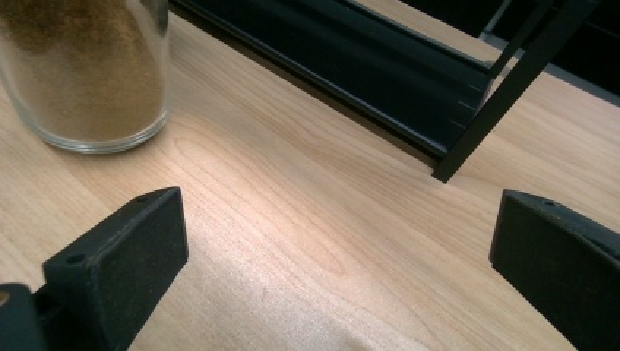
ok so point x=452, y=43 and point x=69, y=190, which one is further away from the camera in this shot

Point x=452, y=43.

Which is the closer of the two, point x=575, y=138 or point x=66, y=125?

Point x=66, y=125.

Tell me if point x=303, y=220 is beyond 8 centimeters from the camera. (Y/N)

Y.

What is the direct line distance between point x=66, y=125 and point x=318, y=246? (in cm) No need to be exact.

12 centimeters.

